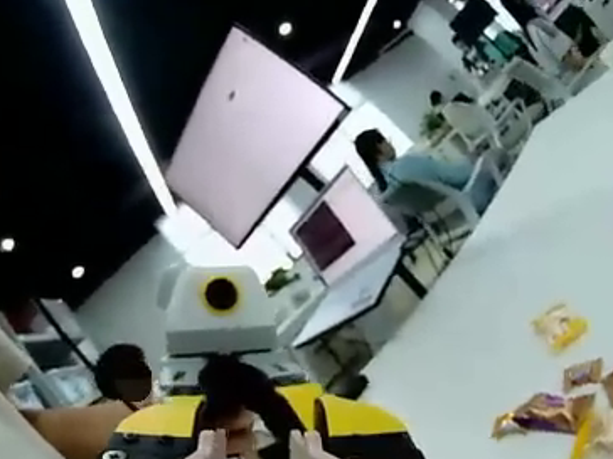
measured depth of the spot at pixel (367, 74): 546.7 cm
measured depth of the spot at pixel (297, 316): 209.9 cm
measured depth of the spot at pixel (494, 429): 28.4 cm
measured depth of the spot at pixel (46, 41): 162.4 cm
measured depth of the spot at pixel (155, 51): 254.9 cm
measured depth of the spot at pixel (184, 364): 20.7 cm
